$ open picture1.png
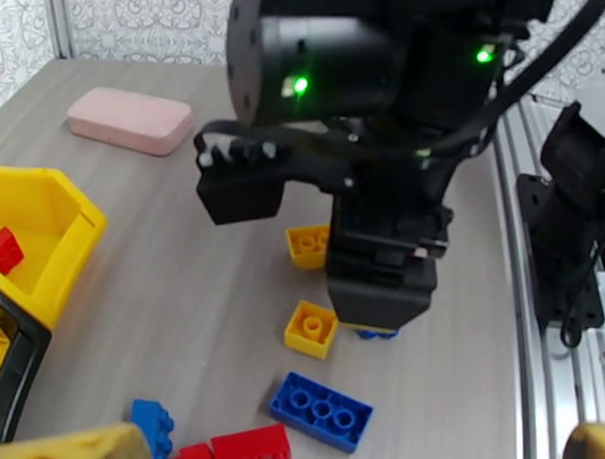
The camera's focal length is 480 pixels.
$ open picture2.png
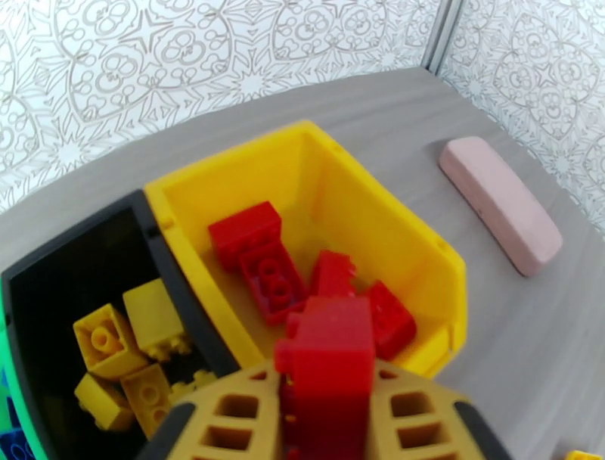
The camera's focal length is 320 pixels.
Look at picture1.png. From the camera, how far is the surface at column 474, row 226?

Around 44.5 cm.

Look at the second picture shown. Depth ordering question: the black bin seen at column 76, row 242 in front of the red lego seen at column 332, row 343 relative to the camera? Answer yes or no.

No

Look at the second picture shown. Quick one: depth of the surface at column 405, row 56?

Somewhere near 48.2 cm.

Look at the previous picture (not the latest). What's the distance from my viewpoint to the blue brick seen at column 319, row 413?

Its depth is about 30.7 cm.

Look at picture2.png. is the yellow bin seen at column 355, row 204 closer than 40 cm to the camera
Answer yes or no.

Yes

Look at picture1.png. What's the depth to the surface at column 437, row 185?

I'd say 23.5 cm.

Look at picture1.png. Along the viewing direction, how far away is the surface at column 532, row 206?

Depth: 45.6 cm.

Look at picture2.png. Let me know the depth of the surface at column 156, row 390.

Close to 14.6 cm.

